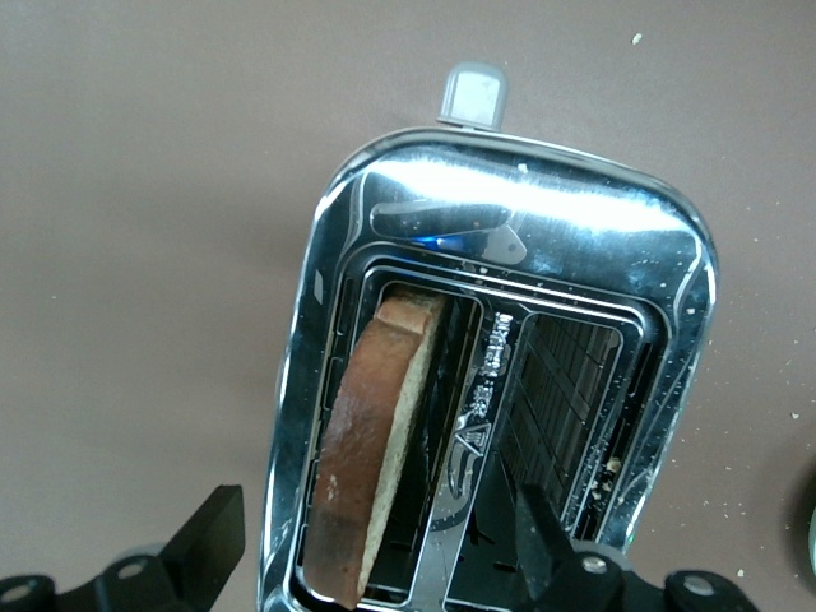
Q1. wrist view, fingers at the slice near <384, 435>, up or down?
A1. up

